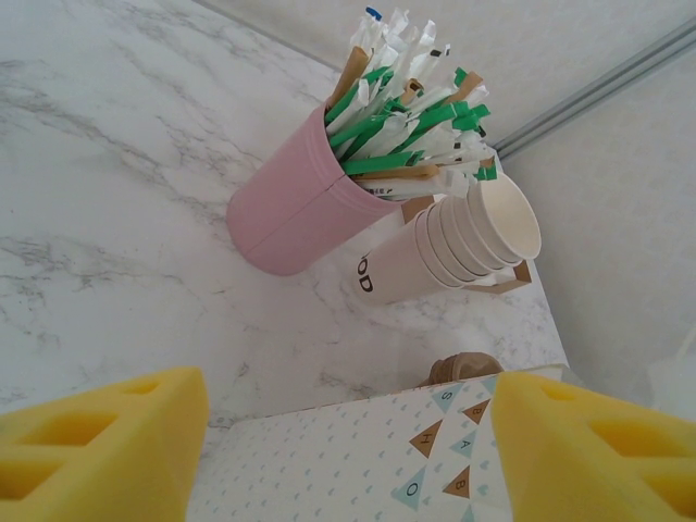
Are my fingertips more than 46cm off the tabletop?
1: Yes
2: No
2
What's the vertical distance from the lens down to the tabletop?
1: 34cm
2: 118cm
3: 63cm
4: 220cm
1
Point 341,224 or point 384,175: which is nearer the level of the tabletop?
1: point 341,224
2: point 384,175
1
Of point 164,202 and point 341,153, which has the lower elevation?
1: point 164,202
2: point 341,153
1
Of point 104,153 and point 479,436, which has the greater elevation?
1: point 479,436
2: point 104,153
1
